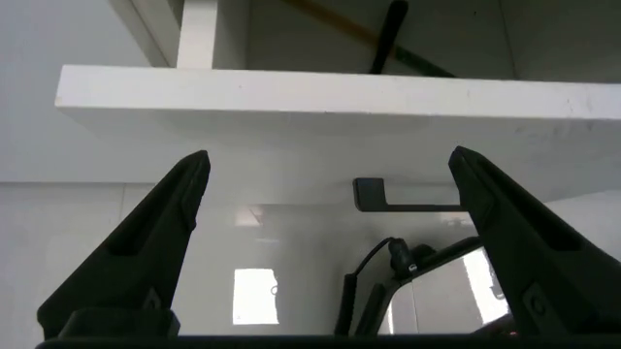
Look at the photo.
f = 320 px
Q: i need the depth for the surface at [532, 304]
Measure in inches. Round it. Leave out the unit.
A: 3
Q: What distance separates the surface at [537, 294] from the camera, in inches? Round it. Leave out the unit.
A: 3
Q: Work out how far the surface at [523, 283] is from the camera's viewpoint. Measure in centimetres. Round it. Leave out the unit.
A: 9
